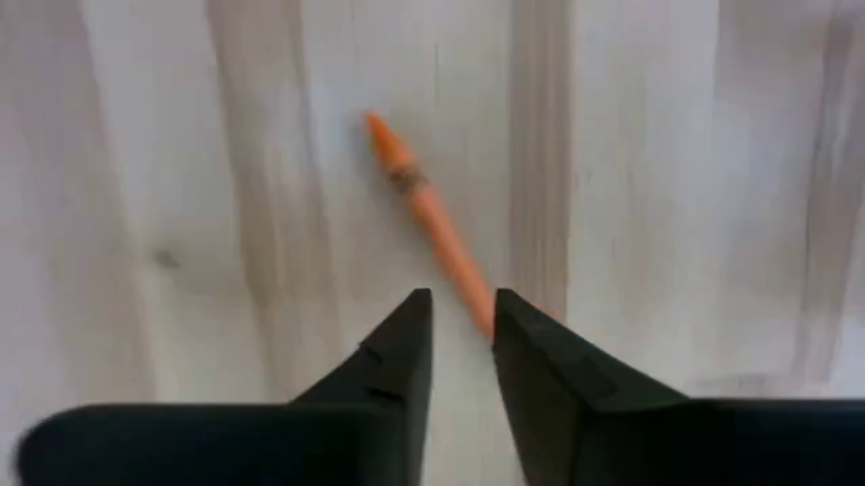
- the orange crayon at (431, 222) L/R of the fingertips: left
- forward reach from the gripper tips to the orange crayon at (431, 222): 31 millimeters
